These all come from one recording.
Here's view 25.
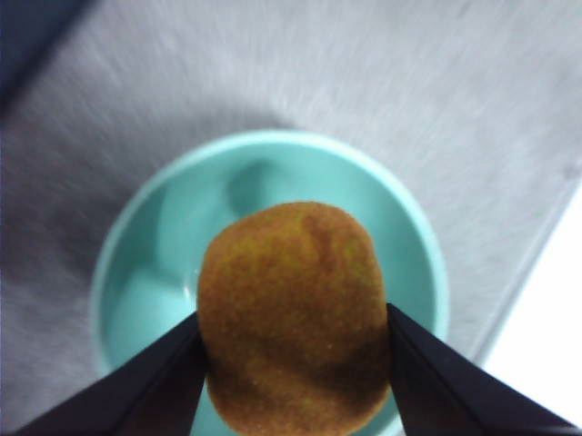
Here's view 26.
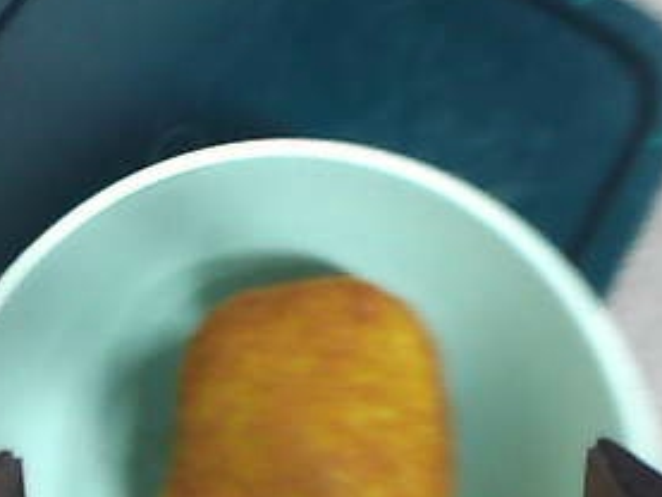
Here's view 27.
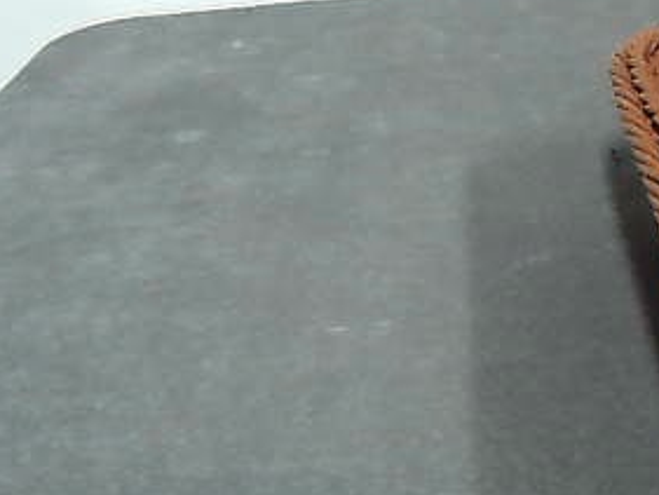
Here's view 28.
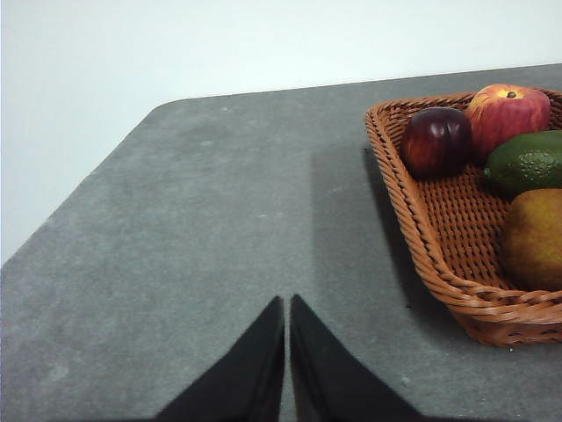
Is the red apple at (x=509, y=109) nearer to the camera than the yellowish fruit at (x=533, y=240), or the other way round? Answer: The yellowish fruit
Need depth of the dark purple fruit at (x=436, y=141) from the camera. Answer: 0.342 m
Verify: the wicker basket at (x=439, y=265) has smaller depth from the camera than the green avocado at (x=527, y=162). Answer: Yep
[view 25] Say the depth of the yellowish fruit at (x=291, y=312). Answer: 0.100 m
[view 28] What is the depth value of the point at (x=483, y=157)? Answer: 0.366 m
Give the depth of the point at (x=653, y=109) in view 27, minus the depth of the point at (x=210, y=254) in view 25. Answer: 0.249 m
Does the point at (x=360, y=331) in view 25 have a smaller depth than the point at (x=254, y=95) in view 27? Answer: Yep
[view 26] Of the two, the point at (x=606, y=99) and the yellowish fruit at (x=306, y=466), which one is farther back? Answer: The point at (x=606, y=99)
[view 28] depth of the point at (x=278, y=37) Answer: 0.661 m
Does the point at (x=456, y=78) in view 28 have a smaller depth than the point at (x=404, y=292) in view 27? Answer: Nope
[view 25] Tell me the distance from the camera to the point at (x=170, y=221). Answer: 0.169 m
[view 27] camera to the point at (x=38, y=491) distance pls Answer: 0.319 m
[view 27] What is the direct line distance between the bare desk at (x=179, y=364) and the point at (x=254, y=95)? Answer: 0.261 m
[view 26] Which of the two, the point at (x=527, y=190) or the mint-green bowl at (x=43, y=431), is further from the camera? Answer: The point at (x=527, y=190)
